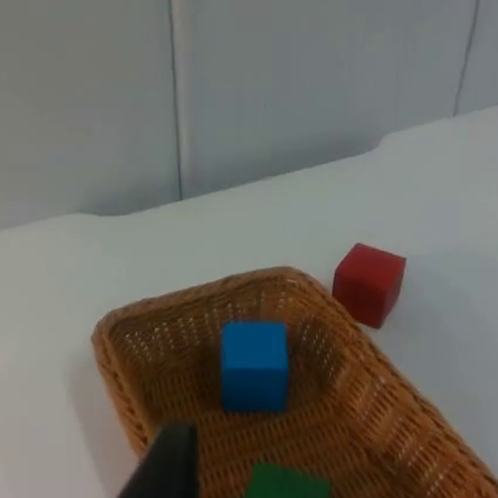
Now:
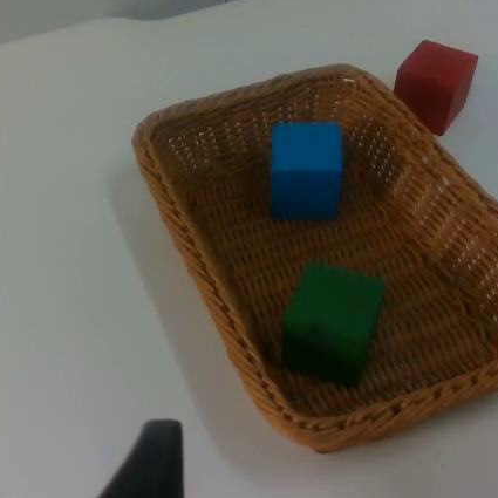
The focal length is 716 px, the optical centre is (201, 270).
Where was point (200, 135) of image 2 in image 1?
[156, 330]
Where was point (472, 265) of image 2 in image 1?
[412, 462]
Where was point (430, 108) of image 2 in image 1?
[366, 306]
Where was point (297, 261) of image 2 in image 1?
[247, 455]
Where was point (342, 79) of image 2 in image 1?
[286, 279]
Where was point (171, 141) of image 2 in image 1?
[128, 336]
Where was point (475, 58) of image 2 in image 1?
[403, 260]
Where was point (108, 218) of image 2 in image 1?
[65, 410]
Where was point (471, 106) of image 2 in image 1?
[404, 301]
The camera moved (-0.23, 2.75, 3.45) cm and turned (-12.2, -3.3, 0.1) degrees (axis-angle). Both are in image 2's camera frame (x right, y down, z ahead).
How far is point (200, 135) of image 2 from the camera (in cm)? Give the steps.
In image 1: (156, 330)
Lens distortion: small
Corrected for the turn = (156, 330) rotated by (12.2, 3.3, -0.1) degrees = (197, 177)
Parallax in y = 177 - 135 = 42 px
Pixels from centre = 177 - 270 = -93 px
Depth = (focal length * move down - pixels from centre * move ahead) / parallax = (716 * 2.75 - (-93) * 3.45) / 42 = (1969 - (-320.85)) / 42 = 2289.85 / 42 = 54.5 cm
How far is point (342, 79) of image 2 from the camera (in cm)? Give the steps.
In image 1: (286, 279)
Lens distortion: small
Corrected for the turn = (286, 279) rotated by (12.2, 3.3, -0.1) degrees = (330, 124)
Parallax in y = 124 - 79 = 45 px
Pixels from centre = 124 - 270 = -146 px
Depth = (focal length * move down - pixels from centre * move ahead) / parallax = (716 * 2.75 - (-146) * 3.45) / 45 = (1969 - (-503.7)) / 45 = 2472.7 / 45 = 54.9 cm
